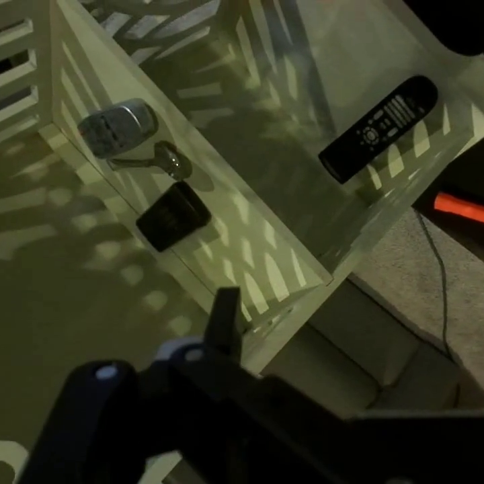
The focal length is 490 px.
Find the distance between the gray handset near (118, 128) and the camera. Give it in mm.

Somewhere near 476mm.

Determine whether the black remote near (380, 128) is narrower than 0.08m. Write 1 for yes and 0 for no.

1

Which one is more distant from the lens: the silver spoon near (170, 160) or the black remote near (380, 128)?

The farther one is the black remote.

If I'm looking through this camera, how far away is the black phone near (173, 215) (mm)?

Its depth is about 528mm.

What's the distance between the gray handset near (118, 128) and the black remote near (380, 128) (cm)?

Looks like 35.7cm.

